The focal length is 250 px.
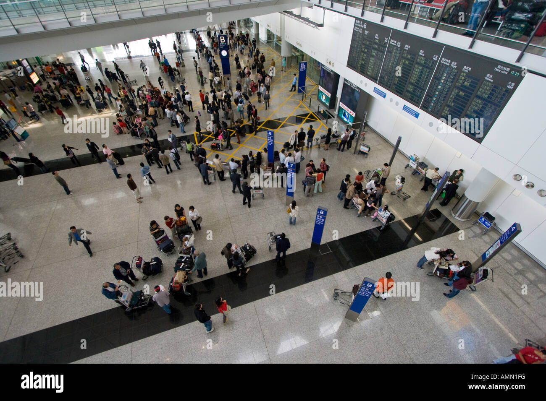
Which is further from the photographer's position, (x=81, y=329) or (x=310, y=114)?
(x=310, y=114)

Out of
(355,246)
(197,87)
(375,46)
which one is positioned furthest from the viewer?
(197,87)

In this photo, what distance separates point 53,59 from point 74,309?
30.7 metres

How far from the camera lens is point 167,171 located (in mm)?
11797

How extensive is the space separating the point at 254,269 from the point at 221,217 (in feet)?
8.97

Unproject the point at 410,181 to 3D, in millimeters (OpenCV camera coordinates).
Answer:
(6410, -893, 11461)

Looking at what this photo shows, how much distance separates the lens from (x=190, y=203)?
1041 cm

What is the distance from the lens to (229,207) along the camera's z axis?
10227 mm

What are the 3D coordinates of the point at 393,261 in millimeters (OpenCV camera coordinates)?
(4076, 2084, 8305)

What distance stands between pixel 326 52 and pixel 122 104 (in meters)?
13.6

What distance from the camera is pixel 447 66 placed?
26.2 ft

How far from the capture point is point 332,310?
715 centimetres

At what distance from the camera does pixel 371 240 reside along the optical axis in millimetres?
8977

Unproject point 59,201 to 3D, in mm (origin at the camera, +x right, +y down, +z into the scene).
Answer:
(-9205, 63, 10547)

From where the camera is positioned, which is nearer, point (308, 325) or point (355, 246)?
point (308, 325)

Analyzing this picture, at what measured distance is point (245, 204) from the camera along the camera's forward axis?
10.3m

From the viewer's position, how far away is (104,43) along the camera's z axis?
11.0m

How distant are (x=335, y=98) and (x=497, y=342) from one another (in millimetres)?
13999

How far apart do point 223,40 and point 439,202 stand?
16738 millimetres

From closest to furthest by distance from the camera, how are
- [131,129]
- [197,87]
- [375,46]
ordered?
[375,46]
[131,129]
[197,87]

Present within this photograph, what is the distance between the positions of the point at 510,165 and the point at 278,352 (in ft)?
27.3

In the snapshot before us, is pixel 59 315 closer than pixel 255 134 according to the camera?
Yes

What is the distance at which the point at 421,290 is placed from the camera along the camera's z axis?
7.58m
